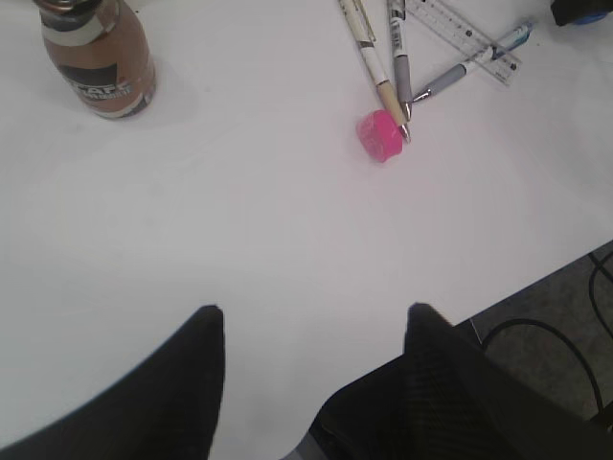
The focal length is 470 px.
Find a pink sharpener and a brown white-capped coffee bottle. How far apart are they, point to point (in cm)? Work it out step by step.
Pink sharpener: pixel (381, 136), depth ≈ 36.2 cm
Brown white-capped coffee bottle: pixel (97, 53), depth ≈ 26.2 cm
Difference across the image ≈ 17.6 cm
Depth difference = 36.2 − 26.2 = 10.0 cm
Distance = √(difference across the image² + depth difference²) = √(17.6² + 10.0²) = 20.2 cm
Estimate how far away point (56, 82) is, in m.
0.350
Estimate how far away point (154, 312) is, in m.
0.347
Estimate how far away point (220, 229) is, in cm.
36.3
